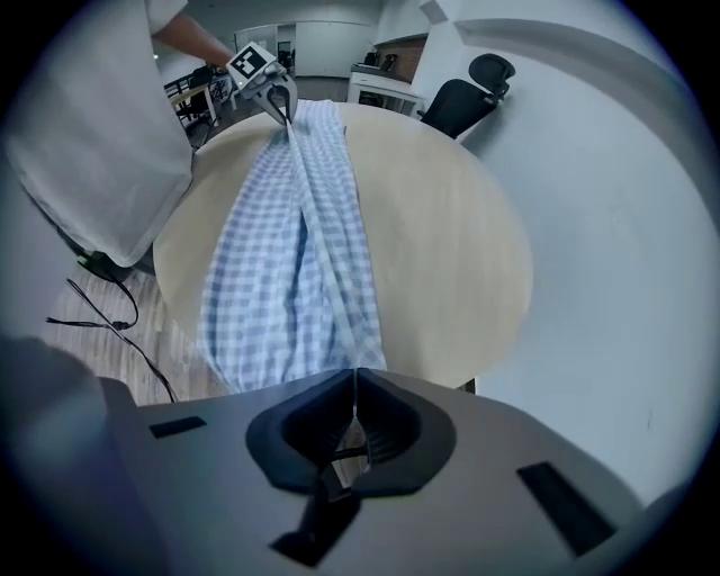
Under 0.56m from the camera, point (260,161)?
Yes.

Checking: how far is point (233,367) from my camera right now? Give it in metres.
0.160m.

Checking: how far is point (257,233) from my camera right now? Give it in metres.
0.227m.

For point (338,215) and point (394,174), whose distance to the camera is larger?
Point (394,174).

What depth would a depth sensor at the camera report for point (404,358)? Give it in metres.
0.200m.

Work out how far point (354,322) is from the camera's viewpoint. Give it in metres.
0.188m.

